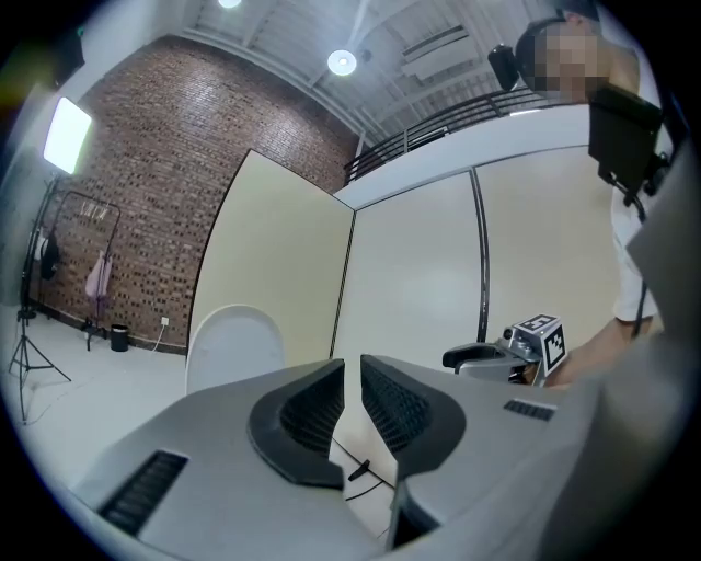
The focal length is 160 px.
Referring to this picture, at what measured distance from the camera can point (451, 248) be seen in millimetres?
677

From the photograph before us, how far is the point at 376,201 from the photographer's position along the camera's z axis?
3.709 ft

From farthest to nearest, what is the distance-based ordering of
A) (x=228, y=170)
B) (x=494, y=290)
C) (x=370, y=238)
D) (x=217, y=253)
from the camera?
(x=228, y=170) → (x=370, y=238) → (x=217, y=253) → (x=494, y=290)

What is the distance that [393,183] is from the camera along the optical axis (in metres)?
1.878

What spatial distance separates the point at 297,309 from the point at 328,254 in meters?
0.413

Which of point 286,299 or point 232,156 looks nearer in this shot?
point 286,299

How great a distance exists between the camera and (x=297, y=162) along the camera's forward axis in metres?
2.450

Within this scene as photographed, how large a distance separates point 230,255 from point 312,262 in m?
0.473

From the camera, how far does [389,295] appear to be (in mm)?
878

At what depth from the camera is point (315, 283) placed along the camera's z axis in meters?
1.038

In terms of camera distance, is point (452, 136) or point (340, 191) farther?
point (340, 191)

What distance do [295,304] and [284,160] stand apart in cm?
262.3

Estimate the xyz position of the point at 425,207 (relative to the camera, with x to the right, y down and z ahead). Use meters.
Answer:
(0.390, -0.376, 0.817)

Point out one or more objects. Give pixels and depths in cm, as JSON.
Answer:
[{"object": "raised lid", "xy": [232, 344], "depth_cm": 47.2}]

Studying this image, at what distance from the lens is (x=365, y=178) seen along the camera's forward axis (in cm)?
234.2

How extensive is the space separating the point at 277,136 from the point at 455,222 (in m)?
3.157

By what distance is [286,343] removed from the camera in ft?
2.922

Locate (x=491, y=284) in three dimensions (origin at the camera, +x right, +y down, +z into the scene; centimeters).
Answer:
(52.9, 2.9, 52.8)
